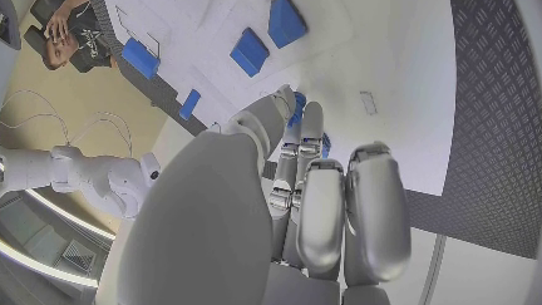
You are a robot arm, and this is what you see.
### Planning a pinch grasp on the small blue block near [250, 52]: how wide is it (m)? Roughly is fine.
0.02 metres

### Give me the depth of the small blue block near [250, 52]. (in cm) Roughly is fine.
11 centimetres

